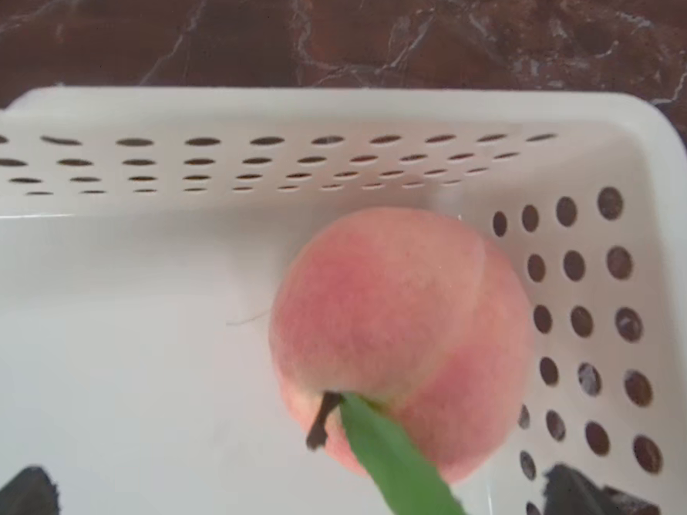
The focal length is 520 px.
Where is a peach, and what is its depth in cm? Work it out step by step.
Location: (402, 303)
Edges: (279, 290), (525, 375)
Size in pixels = sqrt((525 - 279)**2 + (375 - 290)**2) = 260 px
Real size ~ 6.5 cm
Distance from the camera = focal length * real size / size in pixels = 520 * 6.5 / 260 = 13.0 cm
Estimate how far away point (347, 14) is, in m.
0.21
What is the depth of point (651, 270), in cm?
13.0
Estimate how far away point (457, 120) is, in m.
0.12
